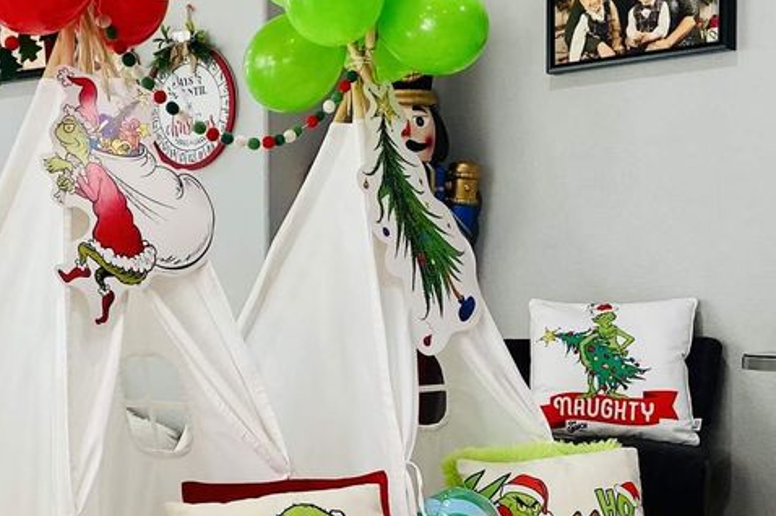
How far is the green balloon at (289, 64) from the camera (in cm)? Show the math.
Edges: (248, 46), (332, 92)
True span ≈ 23.9 cm
Apparent span = √((332 − 248)² + (92 − 46)²) = 96 px
Focal length ≈ 1600 px
Distance from the camera = focal length × true span / apparent span = 1600 × 23.9 / 96 = 398.3 cm
